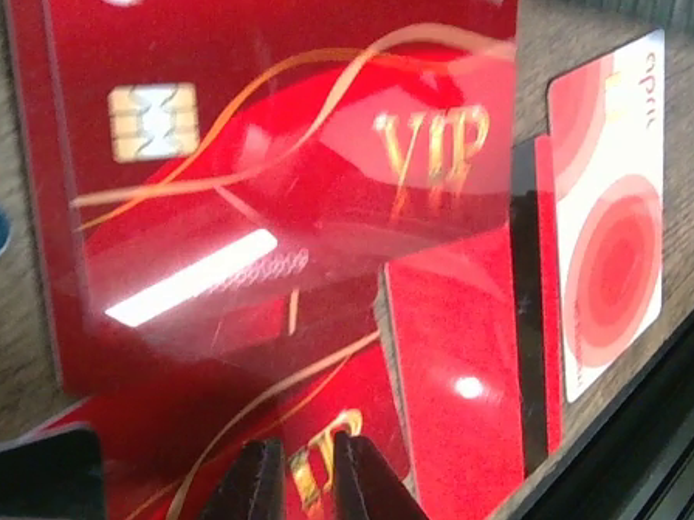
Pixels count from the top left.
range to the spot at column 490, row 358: 5.3 inches
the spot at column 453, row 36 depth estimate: 4.2 inches
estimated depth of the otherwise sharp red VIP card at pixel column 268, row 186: 3.4 inches
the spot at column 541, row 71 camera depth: 5.0 inches
